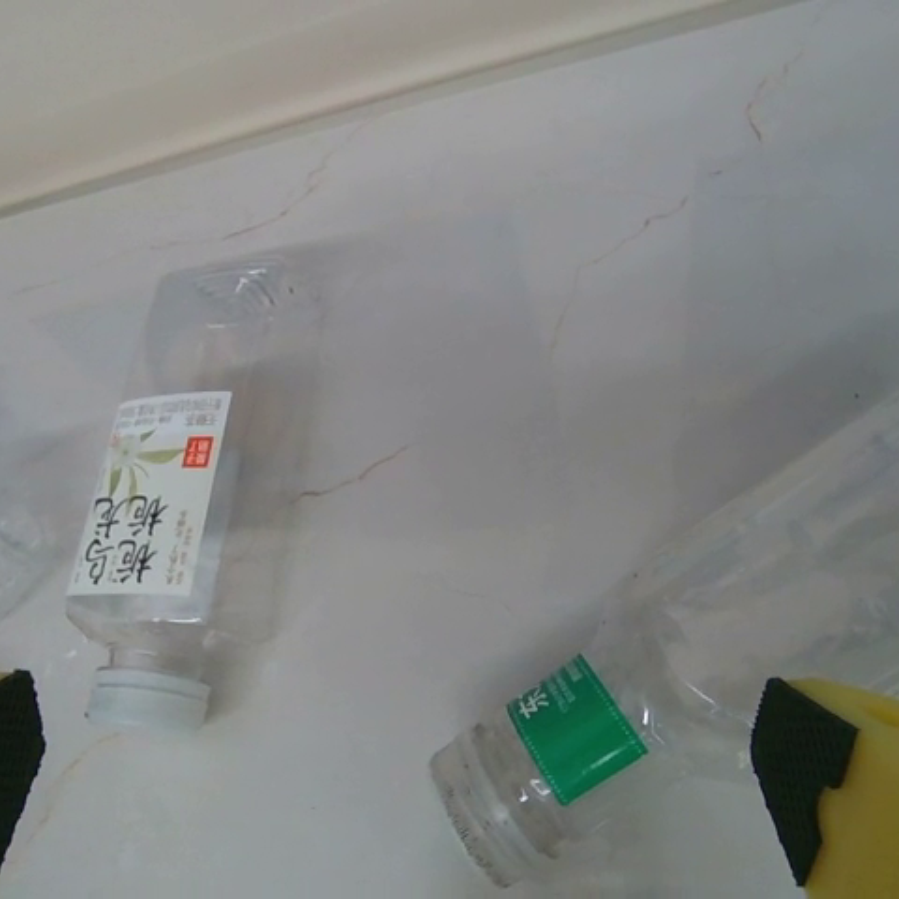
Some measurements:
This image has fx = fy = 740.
Which way does the white-labelled plastic bottle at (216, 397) need to move relative to the camera to reach the label, farther or closer?
Answer:
closer
in this photo, which way does the white-labelled plastic bottle have to slide to end up at the label: right or left?
Answer:
right
Judging by the image, which way, down or up, should the label go to reach the white-labelled plastic bottle?
Answer:
up
